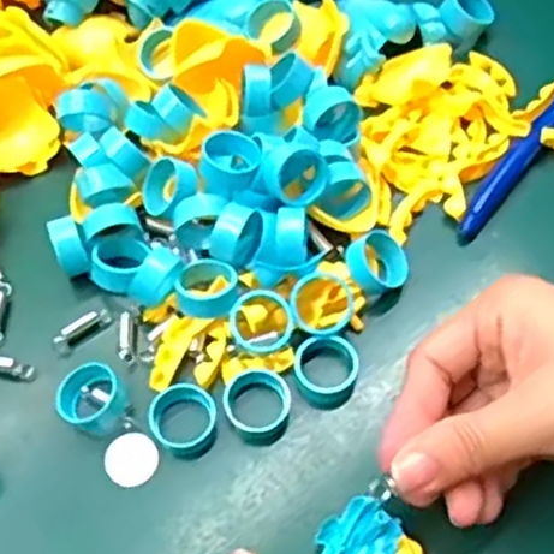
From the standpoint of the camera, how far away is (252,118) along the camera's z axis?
37.3 cm

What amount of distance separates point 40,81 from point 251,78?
0.320 ft

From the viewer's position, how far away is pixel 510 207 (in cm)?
37.9

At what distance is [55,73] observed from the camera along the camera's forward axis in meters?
0.385

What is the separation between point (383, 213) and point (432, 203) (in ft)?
0.076

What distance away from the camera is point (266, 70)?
14.61 inches

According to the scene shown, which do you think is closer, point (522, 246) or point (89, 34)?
point (522, 246)

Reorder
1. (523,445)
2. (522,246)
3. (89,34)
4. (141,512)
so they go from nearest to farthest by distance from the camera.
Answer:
(523,445), (141,512), (522,246), (89,34)

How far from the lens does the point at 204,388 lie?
0.336 m

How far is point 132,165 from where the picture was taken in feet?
1.196

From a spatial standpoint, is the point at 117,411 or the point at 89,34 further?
the point at 89,34

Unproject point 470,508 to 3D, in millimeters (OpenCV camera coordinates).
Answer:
(65, 78, 284)

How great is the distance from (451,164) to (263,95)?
89 millimetres

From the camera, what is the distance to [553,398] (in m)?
0.272

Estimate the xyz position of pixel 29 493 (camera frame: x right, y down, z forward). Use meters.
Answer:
(-0.099, 0.086, 0.333)

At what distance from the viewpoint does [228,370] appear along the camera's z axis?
338mm

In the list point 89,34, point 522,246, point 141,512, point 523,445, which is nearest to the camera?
point 523,445

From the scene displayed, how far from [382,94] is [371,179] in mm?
54

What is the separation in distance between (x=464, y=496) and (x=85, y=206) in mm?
199

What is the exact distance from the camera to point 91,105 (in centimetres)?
37.0

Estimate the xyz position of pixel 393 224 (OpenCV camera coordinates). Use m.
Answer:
(0.051, -0.023, 0.371)

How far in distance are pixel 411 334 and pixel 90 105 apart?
0.172 meters
